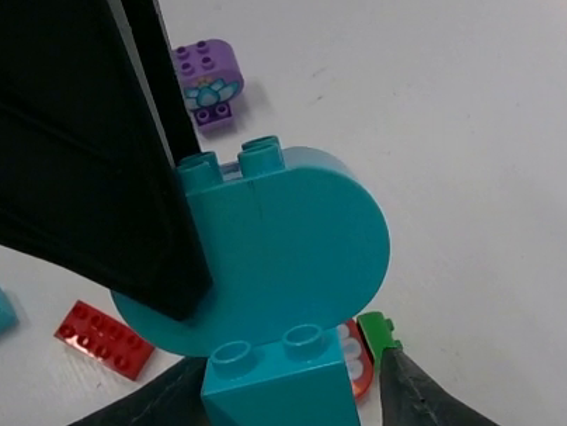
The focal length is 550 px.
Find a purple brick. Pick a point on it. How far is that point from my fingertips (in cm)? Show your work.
Where the fingertips would meet: pixel (298, 358), depth ≈ 14.9 cm
Purple brick: pixel (212, 82), depth ≈ 42.2 cm
Ahead = object depth − fingertip depth = 42.2 − 14.9 = 27.3 cm
Right of the fingertips ≈ -7.6 cm
Down from the fingertips ≈ -17.7 cm
Distance = √(ahead² + right² + down²) = √(27.3² + (-7.6)² + (-17.7)²) = 33.4 cm
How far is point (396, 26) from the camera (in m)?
0.493
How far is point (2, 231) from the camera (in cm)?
10.0
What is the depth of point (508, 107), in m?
0.458
